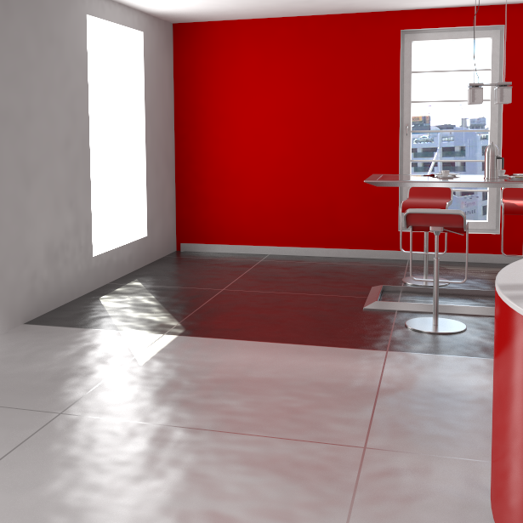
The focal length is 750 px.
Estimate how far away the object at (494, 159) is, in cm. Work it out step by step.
Endpoints: (492, 142), (492, 180)
Real span ≈ 29.8 cm
Apparent span = 180 - 142 = 38 px
Distance = focal length * real span / apparent span = 750 * 29.8 / 38 = 588.2 cm
